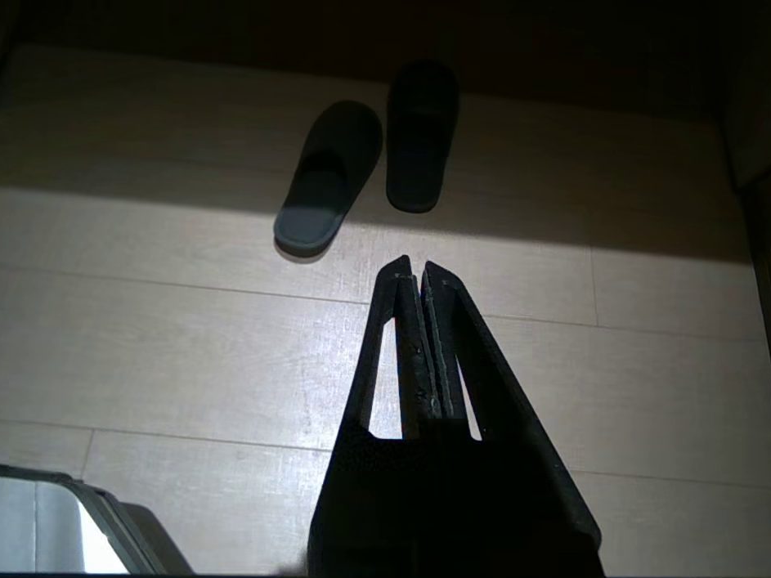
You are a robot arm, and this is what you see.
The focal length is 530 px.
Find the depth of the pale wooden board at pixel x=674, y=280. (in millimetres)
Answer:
754
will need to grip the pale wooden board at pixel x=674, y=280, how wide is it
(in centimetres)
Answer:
24
